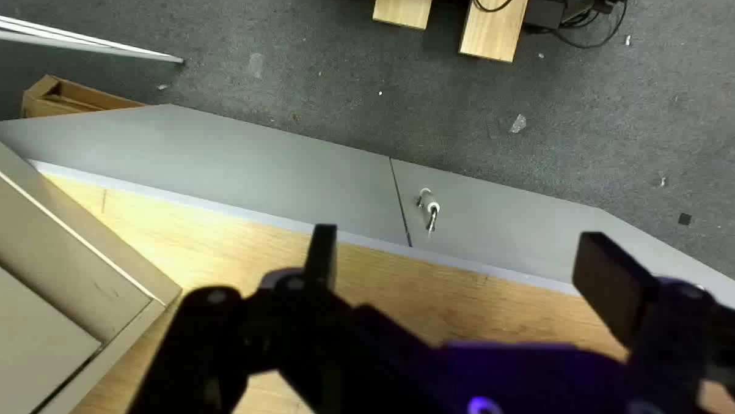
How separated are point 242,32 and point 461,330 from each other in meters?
1.053

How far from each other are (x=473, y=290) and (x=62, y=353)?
32.0 centimetres

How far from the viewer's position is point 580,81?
4.069 ft

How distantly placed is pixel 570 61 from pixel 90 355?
1.292 meters

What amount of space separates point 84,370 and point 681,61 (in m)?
1.497

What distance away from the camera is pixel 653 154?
1.293 meters

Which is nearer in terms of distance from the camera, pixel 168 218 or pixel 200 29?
pixel 168 218

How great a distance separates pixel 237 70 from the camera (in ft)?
3.989

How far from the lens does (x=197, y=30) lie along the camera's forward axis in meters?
1.193

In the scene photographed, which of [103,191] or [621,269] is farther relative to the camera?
[103,191]

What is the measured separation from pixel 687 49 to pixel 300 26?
3.442 feet

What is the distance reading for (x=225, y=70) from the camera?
47.87 inches

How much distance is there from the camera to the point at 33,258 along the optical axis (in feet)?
0.991

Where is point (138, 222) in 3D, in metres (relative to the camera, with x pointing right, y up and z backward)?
(-0.190, -0.013, -0.371)

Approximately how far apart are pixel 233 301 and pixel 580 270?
0.382ft

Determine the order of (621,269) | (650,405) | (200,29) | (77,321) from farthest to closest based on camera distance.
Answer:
1. (200,29)
2. (77,321)
3. (621,269)
4. (650,405)

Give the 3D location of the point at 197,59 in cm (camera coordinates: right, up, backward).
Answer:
(-46.1, 40.0, -121.0)

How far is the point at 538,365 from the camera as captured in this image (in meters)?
0.091

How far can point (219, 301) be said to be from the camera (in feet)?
0.362

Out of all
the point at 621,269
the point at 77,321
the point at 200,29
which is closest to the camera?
the point at 621,269

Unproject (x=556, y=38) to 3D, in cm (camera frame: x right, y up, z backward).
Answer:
(51.0, 45.4, -121.4)

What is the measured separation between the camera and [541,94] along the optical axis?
1244 mm

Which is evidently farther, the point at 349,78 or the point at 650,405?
the point at 349,78
